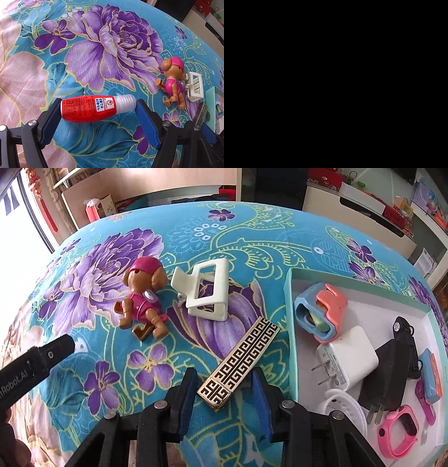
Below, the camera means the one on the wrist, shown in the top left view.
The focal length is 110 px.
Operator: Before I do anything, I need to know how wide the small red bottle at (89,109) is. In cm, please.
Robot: That'd be about 2.6 centimetres.
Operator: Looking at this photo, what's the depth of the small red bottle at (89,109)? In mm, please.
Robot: Its depth is about 102 millimetres.
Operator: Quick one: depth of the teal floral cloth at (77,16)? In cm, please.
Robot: That's 20.5 centimetres.
